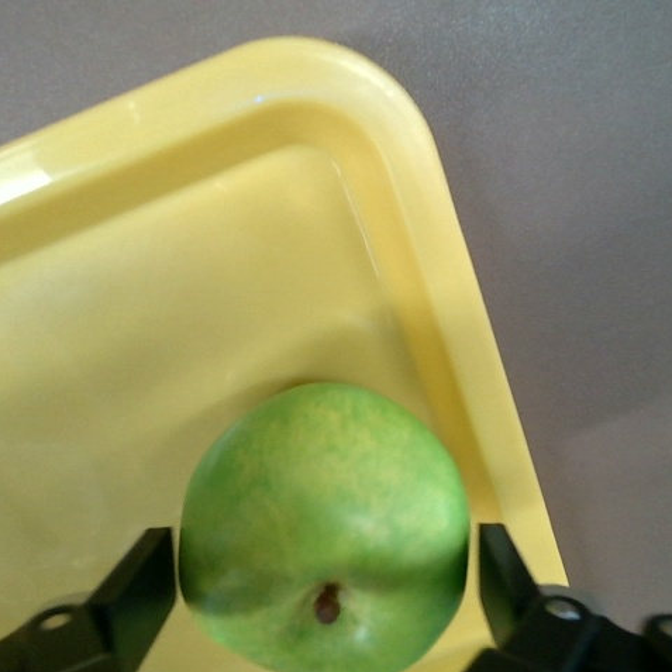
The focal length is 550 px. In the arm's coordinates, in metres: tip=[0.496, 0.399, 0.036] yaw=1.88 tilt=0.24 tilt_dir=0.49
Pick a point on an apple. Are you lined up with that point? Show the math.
Apple: pixel (326, 529)
Spot straight below the gripper: (326, 538)
Error right in the picture ~ 0.001 m
Error up in the picture ~ 0.027 m
Picture right, in the arm's axes = (cos(yaw), sin(yaw)) = (cos(1.88), sin(1.88)) = (-0.304, 0.953)
Picture up, in the arm's axes = (-sin(yaw), cos(yaw)) = (-0.953, -0.304)
Move = error right * picture right + error up * picture up = 0.001 * (-0.304, 0.953) + 0.027 * (-0.953, -0.304) = (-0.026, -0.007) m
Goal = tip + move = (0.496, 0.399) + (-0.026, -0.007) = (0.470, 0.392) m
Distance to move = sqrt((-0.026)**2 + (-0.007)**2) = 0.027 m
Lined up (within 0.02 m)? 0.027 >= 0.02, so no
